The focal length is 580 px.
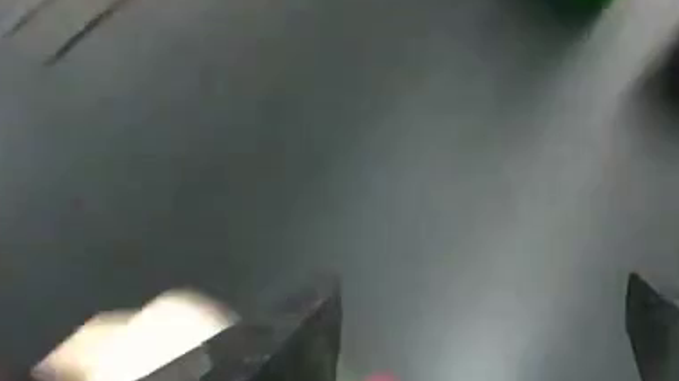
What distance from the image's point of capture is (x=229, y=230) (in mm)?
257

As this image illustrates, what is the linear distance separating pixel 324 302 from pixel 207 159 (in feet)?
0.614

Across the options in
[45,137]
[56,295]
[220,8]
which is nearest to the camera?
[56,295]

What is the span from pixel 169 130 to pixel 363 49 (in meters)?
0.099

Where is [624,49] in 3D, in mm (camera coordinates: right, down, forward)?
(156, -78, 298)

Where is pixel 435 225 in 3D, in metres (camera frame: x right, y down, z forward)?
(0.043, 0.016, 0.258)

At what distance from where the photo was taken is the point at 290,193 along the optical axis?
26.3cm

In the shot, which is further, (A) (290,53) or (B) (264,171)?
(A) (290,53)

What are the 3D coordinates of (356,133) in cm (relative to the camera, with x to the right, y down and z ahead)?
(0.9, -2.6, 27.5)

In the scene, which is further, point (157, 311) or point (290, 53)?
point (290, 53)

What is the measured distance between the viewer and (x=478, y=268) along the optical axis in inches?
9.87

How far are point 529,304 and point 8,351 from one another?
0.205m

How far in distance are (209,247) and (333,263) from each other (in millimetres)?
52

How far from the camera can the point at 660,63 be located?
0.969 feet

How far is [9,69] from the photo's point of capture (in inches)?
11.21

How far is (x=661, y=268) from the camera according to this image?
0.823ft

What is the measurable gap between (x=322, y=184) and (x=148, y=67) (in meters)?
0.099

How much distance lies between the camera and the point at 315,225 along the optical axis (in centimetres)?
25.8

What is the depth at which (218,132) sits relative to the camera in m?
0.274

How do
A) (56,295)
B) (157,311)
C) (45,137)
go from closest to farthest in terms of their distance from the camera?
(157,311) → (56,295) → (45,137)

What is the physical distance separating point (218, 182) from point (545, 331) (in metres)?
0.156

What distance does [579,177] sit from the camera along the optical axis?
26.8cm

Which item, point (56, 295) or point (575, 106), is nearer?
point (56, 295)
